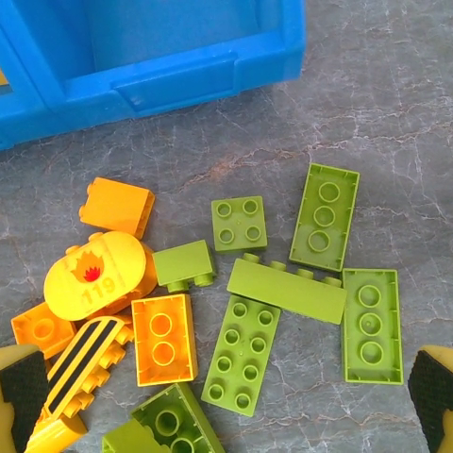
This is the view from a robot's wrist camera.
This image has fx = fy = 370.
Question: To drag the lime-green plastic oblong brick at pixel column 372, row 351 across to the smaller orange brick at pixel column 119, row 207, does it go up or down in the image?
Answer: up

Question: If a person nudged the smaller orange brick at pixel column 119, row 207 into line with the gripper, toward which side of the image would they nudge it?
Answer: right

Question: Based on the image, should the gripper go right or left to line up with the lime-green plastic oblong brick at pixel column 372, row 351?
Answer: right

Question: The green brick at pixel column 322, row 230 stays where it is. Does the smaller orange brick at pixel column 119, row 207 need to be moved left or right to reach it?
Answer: right

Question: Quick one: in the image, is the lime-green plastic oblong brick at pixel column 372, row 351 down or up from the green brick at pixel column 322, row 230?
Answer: down

